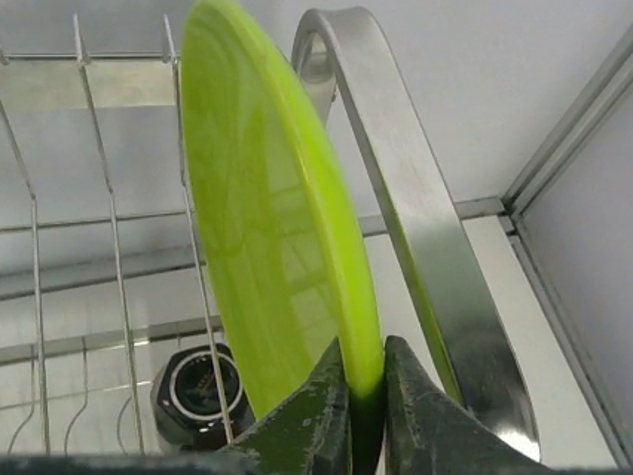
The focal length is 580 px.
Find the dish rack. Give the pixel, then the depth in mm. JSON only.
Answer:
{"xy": [410, 201], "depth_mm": 168}

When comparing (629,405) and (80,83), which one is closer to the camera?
(80,83)

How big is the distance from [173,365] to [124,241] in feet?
0.70

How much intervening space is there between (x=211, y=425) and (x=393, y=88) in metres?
0.28

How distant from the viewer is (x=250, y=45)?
135mm

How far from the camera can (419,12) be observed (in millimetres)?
444

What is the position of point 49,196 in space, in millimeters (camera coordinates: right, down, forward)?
(-219, -33, 506)

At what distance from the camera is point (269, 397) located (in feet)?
0.78

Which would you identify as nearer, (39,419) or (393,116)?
(393,116)

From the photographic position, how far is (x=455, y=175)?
667 millimetres

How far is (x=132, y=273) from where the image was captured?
0.59 meters

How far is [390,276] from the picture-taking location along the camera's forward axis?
0.65 meters

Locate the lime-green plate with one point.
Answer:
[269,201]

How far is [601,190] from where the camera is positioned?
618 mm

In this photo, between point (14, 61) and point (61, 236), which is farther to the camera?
point (61, 236)

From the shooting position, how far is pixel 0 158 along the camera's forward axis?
45.7cm

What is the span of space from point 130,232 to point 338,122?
0.22 m

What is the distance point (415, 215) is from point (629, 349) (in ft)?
1.84

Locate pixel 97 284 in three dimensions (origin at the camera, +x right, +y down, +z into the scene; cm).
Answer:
(-21.0, 4.6, 58.3)
